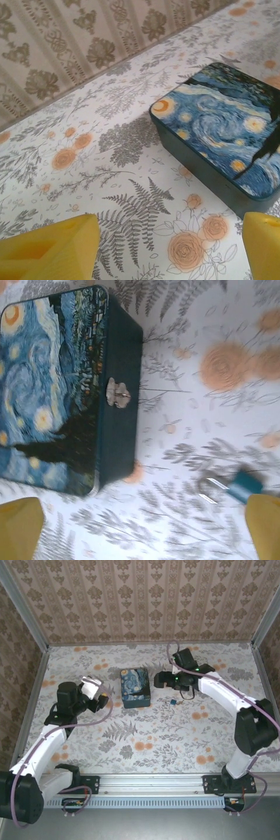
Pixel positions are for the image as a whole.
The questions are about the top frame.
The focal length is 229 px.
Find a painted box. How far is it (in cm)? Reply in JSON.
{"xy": [243, 138], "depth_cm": 24.0}
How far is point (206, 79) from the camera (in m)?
0.303
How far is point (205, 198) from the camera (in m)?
0.286
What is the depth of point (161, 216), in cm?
28.3
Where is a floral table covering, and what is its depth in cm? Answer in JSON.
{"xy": [64, 116], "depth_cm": 43.5}
